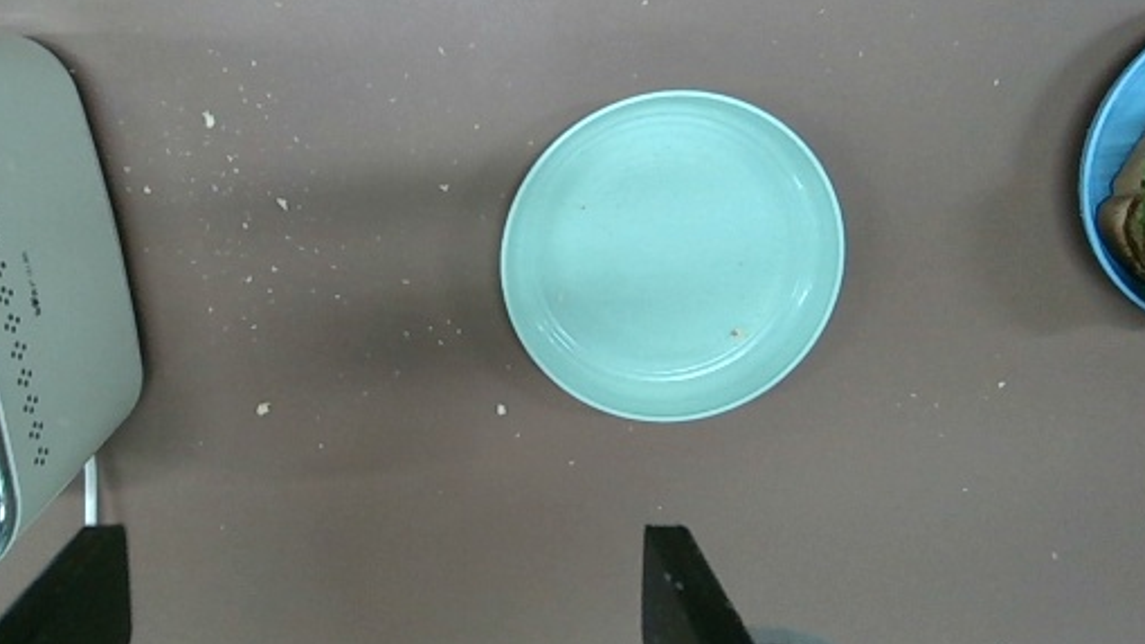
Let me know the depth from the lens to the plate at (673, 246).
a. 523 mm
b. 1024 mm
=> a
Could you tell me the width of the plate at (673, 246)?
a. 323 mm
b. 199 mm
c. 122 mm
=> b
